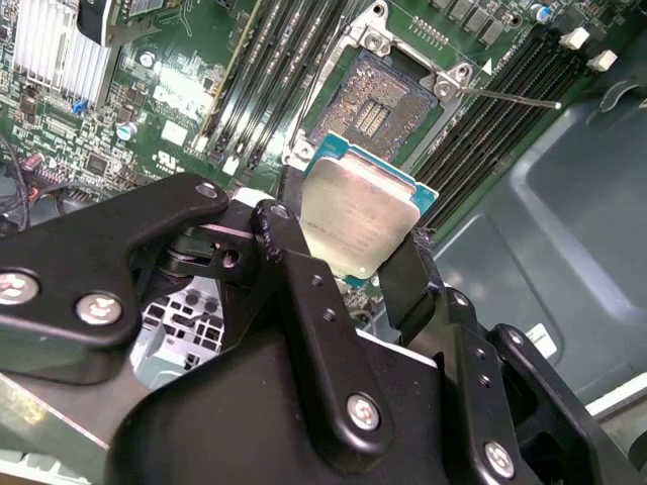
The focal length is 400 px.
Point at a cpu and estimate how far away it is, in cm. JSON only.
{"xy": [359, 212], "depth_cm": 14.4}
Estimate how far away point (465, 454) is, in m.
0.07
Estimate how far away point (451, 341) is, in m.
0.10
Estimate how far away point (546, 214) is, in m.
0.21
